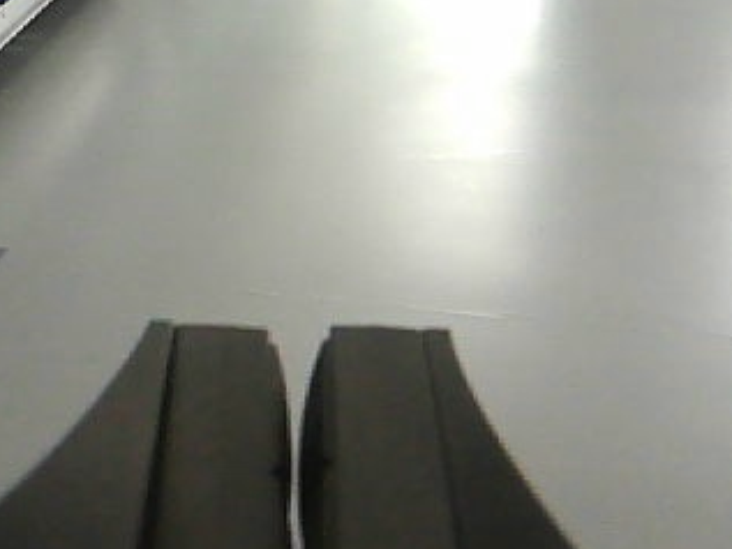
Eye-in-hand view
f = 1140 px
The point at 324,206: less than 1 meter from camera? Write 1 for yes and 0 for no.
0
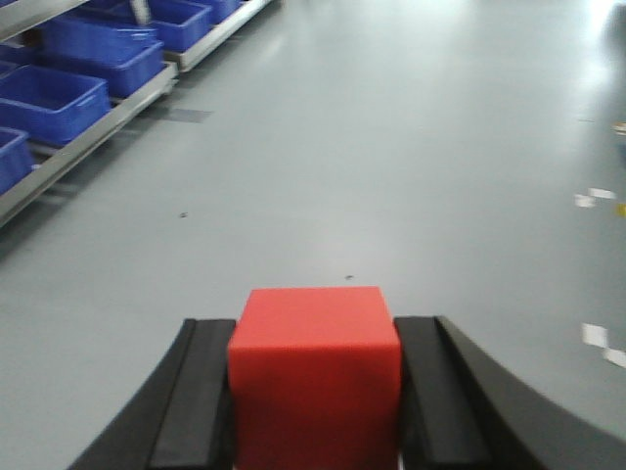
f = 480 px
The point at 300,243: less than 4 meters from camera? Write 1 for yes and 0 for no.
1
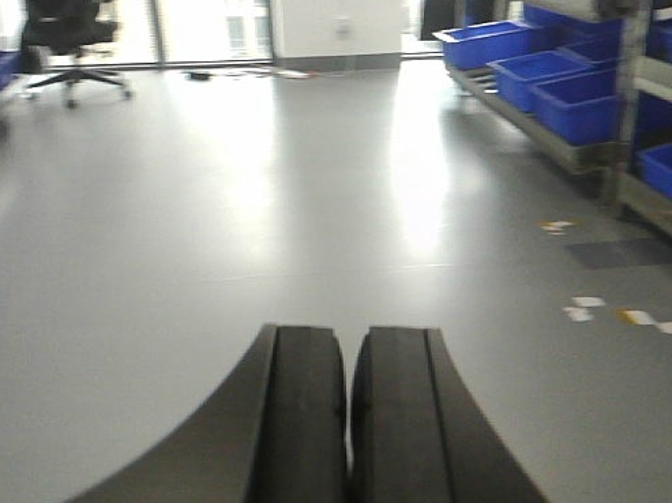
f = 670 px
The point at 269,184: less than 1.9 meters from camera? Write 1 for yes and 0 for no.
0
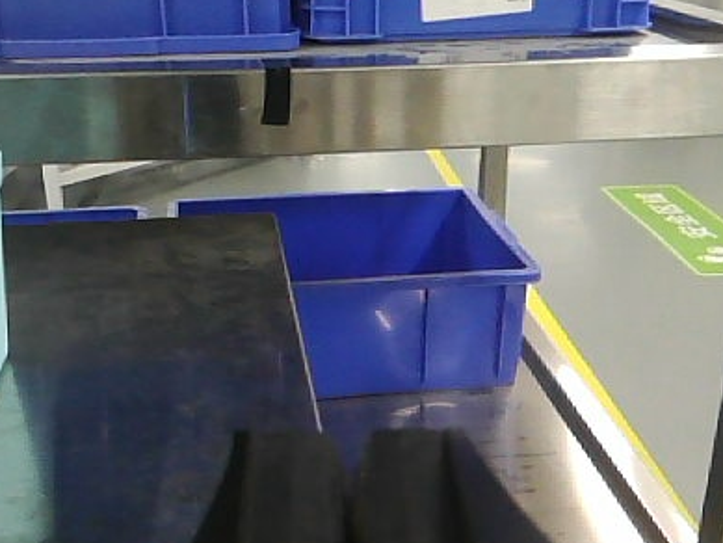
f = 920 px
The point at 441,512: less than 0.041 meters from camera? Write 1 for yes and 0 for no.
0
